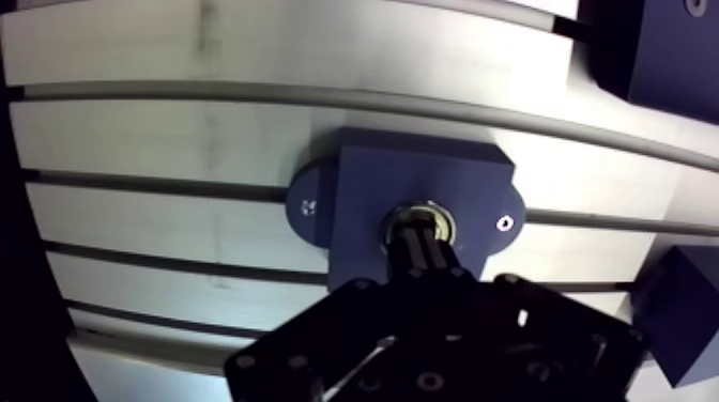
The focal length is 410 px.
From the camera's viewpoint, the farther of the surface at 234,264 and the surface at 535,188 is the surface at 234,264.
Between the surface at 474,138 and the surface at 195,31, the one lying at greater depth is the surface at 474,138.
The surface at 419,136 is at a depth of 178 millimeters.
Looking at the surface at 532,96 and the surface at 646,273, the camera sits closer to the surface at 532,96.
